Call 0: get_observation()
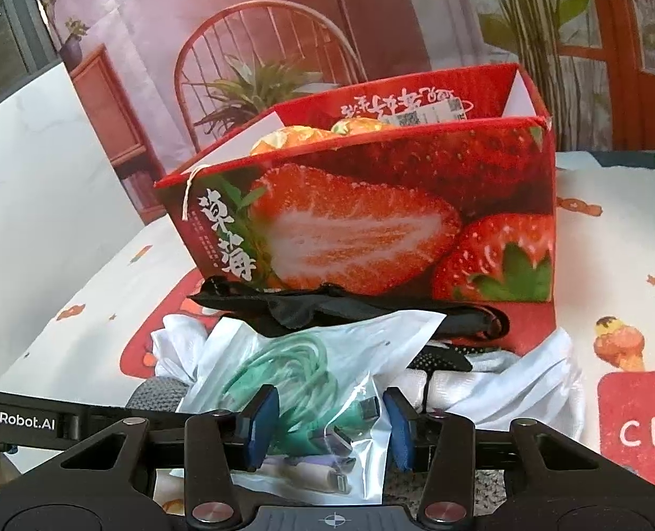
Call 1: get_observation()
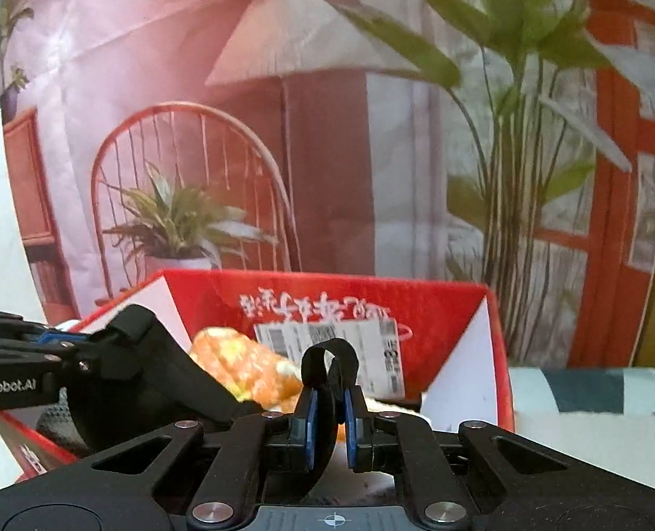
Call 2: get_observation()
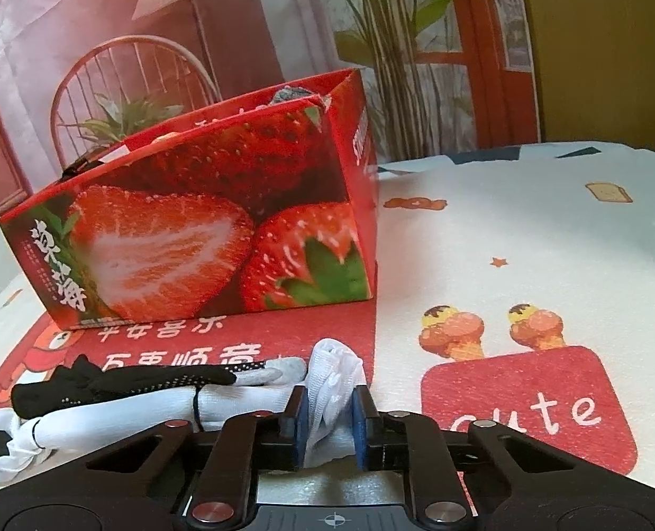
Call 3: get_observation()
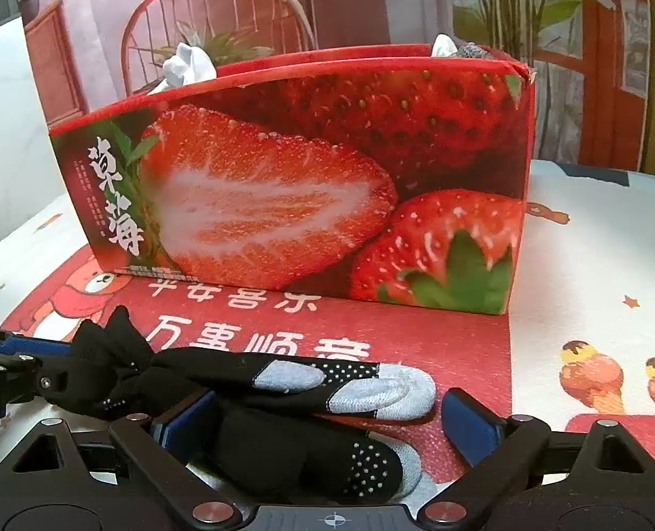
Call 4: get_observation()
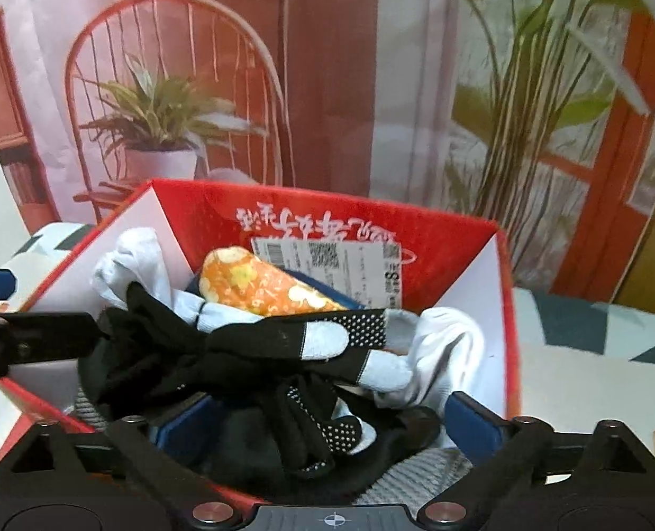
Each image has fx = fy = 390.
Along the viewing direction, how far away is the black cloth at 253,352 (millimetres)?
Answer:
209 mm
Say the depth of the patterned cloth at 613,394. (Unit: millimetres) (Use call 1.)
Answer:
317 mm
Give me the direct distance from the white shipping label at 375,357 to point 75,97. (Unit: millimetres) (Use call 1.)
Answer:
690 mm
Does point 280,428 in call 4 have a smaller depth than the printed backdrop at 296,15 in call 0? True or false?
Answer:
true
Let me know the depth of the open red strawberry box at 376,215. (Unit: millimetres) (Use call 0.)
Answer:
256 mm
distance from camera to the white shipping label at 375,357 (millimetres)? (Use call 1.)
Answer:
324 mm
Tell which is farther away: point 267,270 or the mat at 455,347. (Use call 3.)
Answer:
point 267,270
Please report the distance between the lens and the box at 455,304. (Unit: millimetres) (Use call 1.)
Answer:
291 mm
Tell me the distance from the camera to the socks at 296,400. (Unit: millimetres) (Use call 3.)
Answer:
142 mm
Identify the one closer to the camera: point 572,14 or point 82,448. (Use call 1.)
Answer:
point 82,448
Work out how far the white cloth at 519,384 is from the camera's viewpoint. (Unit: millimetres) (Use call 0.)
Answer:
158 mm
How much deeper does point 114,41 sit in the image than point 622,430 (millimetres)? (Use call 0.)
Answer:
552 mm
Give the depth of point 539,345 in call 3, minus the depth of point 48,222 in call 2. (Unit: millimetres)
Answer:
-74 mm
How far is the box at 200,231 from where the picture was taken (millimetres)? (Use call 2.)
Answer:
237 mm
